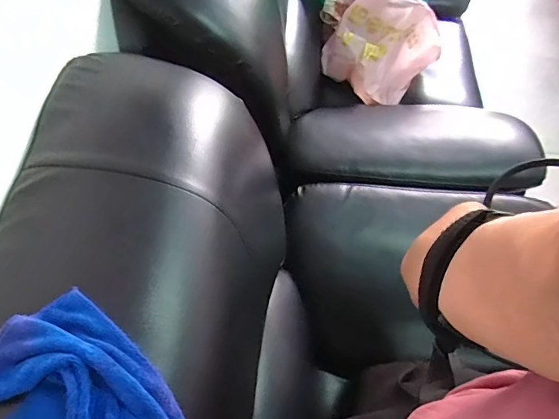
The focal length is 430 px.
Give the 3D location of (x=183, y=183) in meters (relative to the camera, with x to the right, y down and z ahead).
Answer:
(-0.109, -0.029, 0.493)

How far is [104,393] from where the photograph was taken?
340mm

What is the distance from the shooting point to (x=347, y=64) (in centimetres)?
126.5

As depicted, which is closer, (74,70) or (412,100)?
(74,70)

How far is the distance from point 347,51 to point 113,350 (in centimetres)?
111.6

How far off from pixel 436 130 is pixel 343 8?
20.87 inches

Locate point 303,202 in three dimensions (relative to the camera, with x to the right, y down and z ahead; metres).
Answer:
(0.052, -0.014, 0.932)

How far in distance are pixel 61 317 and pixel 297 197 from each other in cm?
61.3

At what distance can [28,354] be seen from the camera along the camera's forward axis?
1.129 ft

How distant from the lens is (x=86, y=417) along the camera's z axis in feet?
1.08

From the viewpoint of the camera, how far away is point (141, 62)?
0.61 meters

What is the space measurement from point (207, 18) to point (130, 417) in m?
0.63

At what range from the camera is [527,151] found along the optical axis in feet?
3.54

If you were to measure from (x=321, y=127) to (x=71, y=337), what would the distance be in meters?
0.84

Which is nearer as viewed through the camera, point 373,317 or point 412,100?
point 373,317

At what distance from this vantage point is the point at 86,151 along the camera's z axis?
0.48 metres

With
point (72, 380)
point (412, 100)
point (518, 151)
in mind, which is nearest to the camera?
point (72, 380)

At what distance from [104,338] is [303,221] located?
1.960ft

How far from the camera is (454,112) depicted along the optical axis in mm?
1151

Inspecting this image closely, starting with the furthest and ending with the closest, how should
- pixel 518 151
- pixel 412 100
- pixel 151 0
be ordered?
pixel 412 100 → pixel 518 151 → pixel 151 0

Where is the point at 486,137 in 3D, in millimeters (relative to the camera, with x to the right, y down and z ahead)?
(524, -182, 1095)

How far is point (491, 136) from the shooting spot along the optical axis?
109.1cm

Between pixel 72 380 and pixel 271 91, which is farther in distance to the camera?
pixel 271 91
